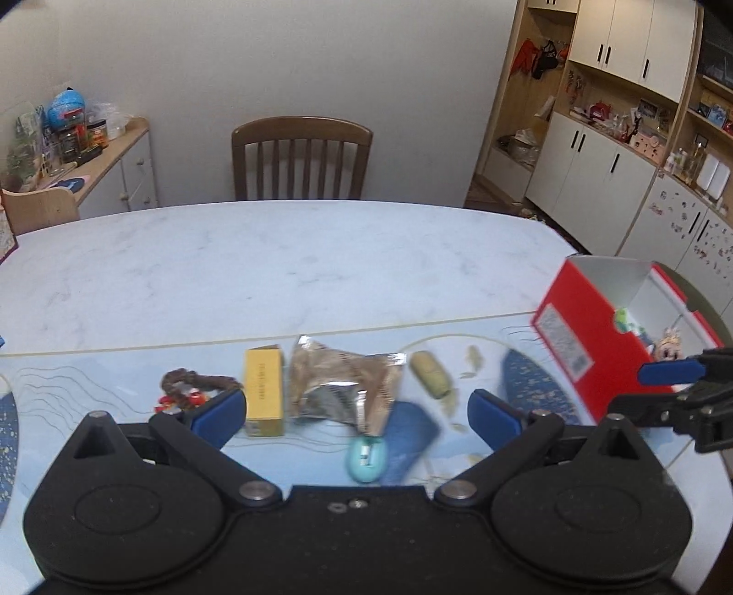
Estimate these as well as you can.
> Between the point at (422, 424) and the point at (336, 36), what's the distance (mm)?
Somewhere around 1146 millimeters.
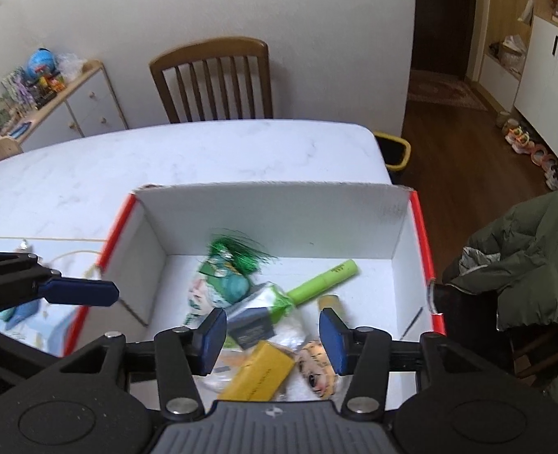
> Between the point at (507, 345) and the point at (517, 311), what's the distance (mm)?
Somewhere around 124 millimeters.
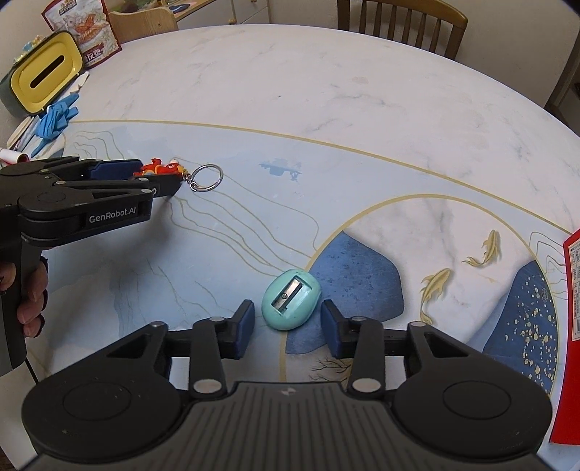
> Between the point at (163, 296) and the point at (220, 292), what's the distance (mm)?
Somewhere around 45 millimeters.
